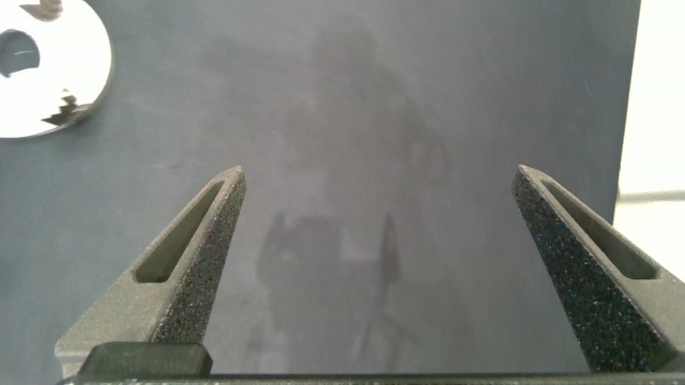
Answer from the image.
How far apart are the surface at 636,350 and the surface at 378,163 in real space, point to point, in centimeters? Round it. It comes to 28 cm.
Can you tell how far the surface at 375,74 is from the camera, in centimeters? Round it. Roughly 35 cm from the viewpoint.
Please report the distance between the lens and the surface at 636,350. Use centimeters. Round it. I'd estimate 7 cm.
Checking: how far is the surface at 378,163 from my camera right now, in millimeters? It's about 342 mm away.
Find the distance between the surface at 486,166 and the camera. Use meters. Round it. Depth: 0.36 m.
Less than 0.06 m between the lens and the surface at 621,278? no
